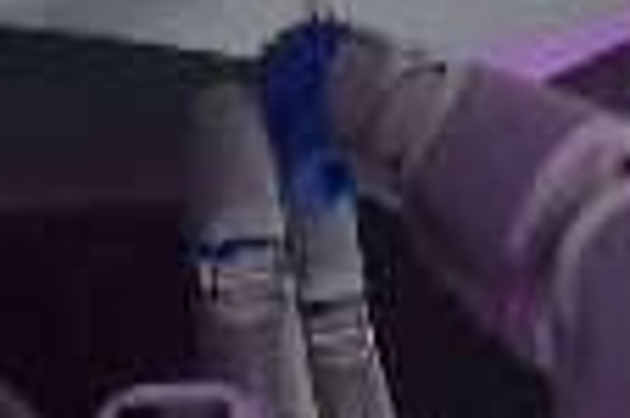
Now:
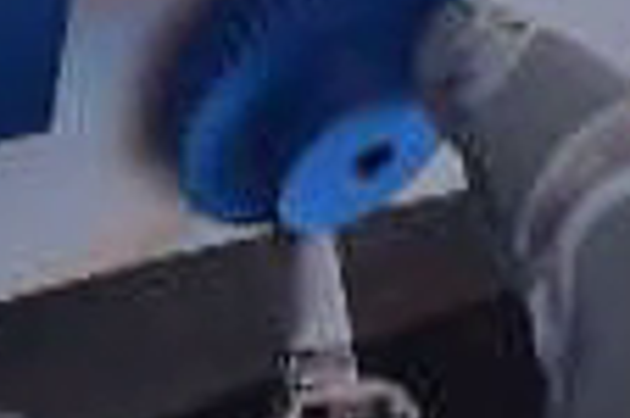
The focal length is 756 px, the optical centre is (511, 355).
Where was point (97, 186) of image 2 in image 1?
out of view
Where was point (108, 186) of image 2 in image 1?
out of view
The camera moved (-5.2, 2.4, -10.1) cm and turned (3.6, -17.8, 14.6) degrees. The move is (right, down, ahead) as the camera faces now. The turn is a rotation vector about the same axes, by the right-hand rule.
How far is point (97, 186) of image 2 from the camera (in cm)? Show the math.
Same point in image 1: out of view, so can't triangulate
Estimated depth ≈ 13.0 cm
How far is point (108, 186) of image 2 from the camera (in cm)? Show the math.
Same point in image 1: out of view, so can't triangulate
Estimated depth ≈ 13.2 cm
